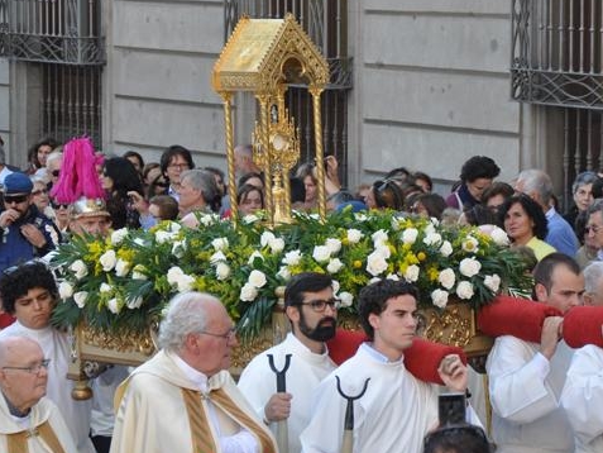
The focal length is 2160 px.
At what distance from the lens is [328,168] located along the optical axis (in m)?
15.2

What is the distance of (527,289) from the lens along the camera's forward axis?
9.76 meters

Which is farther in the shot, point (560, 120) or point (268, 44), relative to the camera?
point (560, 120)

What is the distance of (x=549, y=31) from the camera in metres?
16.3

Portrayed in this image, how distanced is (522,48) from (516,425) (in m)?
7.58

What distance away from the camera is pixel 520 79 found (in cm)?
1643

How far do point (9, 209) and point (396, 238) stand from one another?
4.22 m

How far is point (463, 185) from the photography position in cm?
1448

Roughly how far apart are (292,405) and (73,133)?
1384 cm

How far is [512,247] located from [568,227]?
6.74ft

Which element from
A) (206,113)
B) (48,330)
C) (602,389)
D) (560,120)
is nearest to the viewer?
(602,389)

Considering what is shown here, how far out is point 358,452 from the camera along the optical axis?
846 cm

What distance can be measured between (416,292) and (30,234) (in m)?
4.53

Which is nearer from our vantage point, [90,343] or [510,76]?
[90,343]

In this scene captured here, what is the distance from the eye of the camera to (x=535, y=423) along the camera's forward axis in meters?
9.16

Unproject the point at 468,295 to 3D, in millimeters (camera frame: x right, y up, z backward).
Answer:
(709, -293, -9202)

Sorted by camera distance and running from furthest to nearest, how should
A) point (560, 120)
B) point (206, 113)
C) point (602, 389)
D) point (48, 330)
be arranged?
1. point (206, 113)
2. point (560, 120)
3. point (48, 330)
4. point (602, 389)

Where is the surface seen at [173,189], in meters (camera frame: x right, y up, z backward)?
(-0.93, 0.27, -15.78)

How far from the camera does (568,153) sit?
16440mm

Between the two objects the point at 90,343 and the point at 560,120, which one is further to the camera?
the point at 560,120

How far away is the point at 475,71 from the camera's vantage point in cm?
1699

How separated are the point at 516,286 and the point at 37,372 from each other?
2.44 metres

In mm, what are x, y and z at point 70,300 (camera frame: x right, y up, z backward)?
(-1045, -334, -9780)
